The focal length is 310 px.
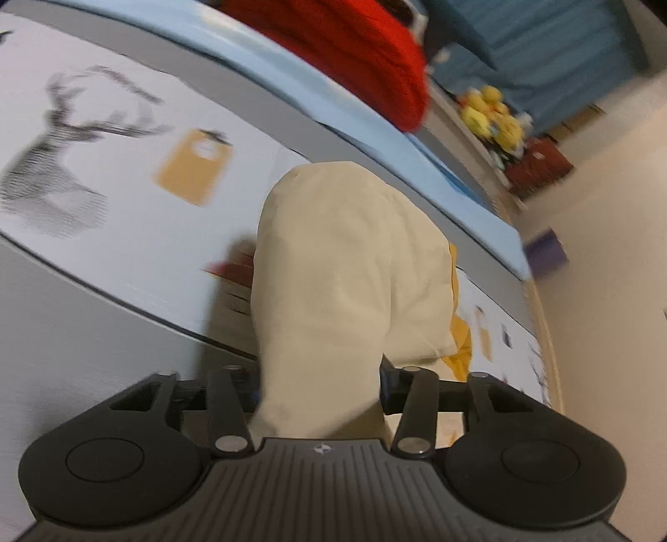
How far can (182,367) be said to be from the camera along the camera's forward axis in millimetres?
206

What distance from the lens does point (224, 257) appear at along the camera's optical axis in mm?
271

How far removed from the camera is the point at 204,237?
266 millimetres

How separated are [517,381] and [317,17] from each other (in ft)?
3.071

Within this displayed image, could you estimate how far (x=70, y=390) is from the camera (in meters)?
0.142

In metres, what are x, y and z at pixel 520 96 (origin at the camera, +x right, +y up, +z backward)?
(1.327, 1.236, -1.517)

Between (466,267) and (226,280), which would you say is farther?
(466,267)

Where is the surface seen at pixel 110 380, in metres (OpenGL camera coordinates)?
(-0.147, -0.070, -0.166)

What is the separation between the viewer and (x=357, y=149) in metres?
0.576

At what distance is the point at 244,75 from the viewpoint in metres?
0.448

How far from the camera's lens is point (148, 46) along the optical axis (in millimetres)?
320

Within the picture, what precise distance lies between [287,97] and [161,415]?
1.845 feet

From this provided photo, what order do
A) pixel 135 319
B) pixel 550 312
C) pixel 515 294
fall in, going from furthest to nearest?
1. pixel 550 312
2. pixel 515 294
3. pixel 135 319

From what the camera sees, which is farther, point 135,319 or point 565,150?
point 565,150

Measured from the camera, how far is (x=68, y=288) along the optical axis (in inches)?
6.61

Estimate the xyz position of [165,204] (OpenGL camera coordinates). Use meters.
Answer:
(-0.147, 0.068, -0.252)

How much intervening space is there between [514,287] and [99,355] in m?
1.092

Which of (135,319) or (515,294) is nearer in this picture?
(135,319)

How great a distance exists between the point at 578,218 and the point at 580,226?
0.052m

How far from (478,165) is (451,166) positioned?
0.433m

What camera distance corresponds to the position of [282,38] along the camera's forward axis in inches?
20.48

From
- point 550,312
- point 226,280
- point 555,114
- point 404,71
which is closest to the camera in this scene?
point 226,280

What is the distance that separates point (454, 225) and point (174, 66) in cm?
71.2
